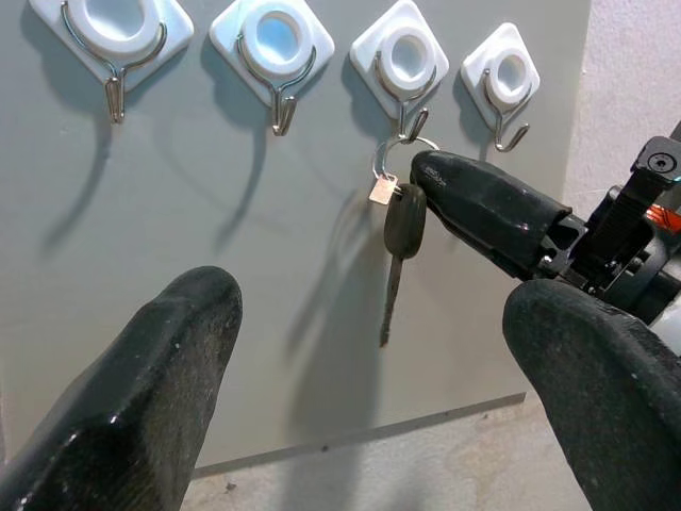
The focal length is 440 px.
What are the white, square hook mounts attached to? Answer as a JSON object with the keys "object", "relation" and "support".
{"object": "white hook mounts", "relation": "on", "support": "grey panel"}
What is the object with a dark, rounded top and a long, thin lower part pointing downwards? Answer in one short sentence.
It is a key with a dark head.
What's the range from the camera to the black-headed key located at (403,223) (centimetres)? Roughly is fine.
19 cm
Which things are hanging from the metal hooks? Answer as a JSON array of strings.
["metal ring", "key", "small tag"]
